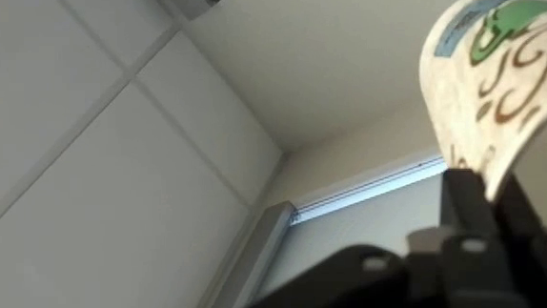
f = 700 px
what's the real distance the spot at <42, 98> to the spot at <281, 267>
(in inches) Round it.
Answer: Approximately 34 in.
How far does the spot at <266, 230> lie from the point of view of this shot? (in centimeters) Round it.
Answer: It's about 228 cm away.
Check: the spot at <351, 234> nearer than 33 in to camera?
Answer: no
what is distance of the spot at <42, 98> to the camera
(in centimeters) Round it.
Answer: About 192 cm from the camera.
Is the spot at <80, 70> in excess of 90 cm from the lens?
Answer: yes
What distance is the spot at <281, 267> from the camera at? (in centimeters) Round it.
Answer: That's 221 cm.
